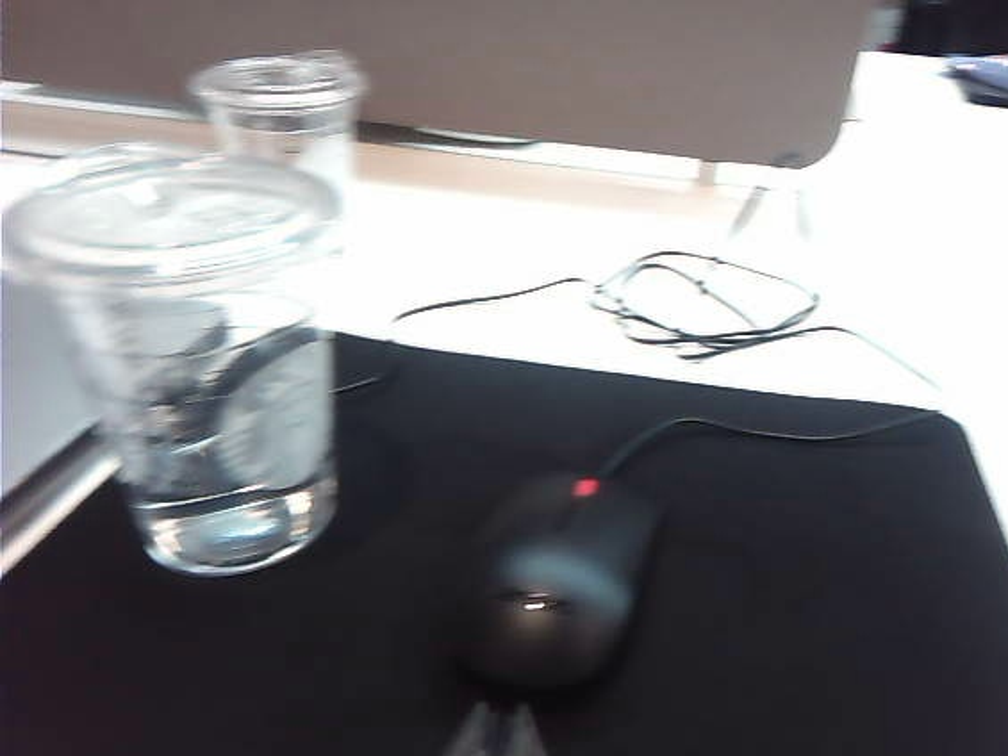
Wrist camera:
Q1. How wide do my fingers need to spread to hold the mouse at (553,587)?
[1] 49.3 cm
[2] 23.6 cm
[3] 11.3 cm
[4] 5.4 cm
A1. 4

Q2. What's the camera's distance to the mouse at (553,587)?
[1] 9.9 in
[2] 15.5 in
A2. 1

